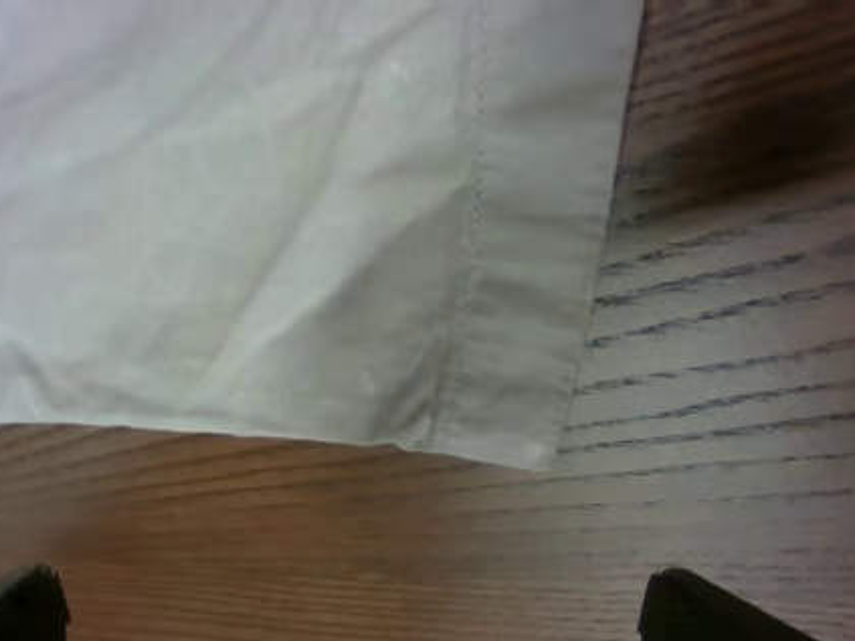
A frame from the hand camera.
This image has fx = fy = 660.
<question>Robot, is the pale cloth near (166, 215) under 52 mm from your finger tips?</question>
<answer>No.</answer>
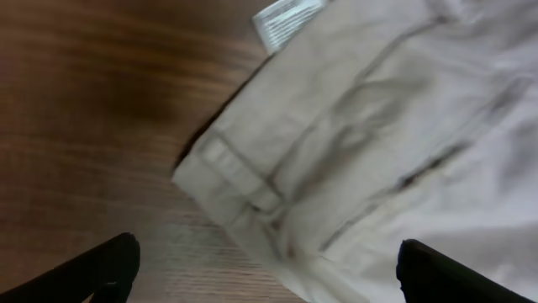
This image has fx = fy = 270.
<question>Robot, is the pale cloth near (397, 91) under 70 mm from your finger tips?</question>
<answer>No.</answer>
